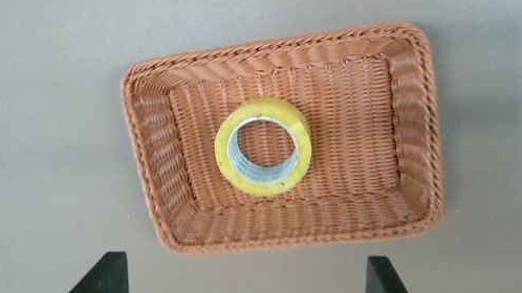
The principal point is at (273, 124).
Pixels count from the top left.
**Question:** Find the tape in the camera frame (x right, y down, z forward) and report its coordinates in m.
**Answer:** (-0.020, 0.067, 0.490)

